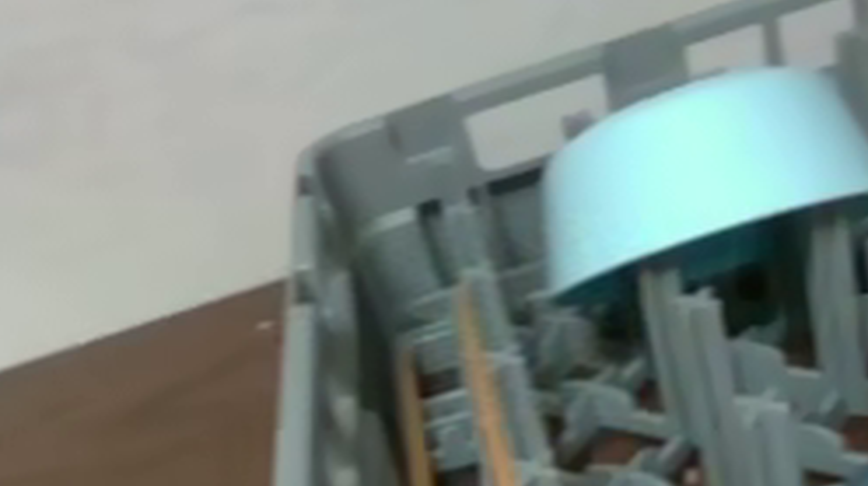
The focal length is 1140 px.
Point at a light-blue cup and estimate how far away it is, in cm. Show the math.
Pixel: (740, 148)
Edge pixels: (546, 236), (856, 125)
Size in pixels = sqrt((856 - 546)**2 + (236 - 125)**2) = 329 px
Physical size ~ 9.8 cm
Distance from the camera = focal length * physical size / size in pixels = 1140 * 9.8 / 329 = 34.0 cm
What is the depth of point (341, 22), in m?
0.558
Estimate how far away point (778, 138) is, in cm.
32.6
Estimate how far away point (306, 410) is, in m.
0.295
